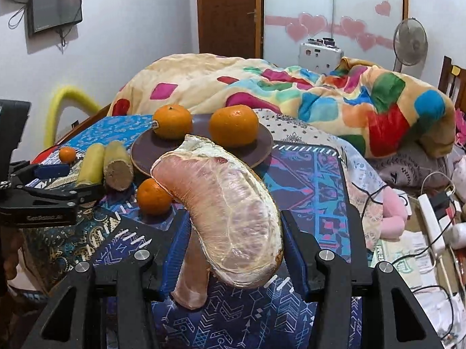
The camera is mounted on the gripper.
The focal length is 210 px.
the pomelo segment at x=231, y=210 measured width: 0.05m
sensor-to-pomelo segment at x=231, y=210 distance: 0.11m
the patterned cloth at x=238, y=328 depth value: 0.11m
